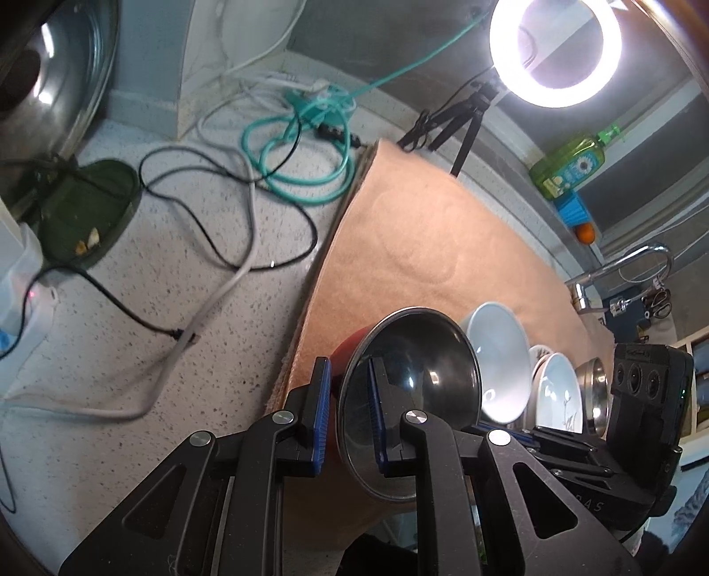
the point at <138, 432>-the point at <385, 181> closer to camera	The point at <138, 432>.
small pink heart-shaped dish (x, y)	Can't see any small pink heart-shaped dish.
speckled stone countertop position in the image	<145, 274>
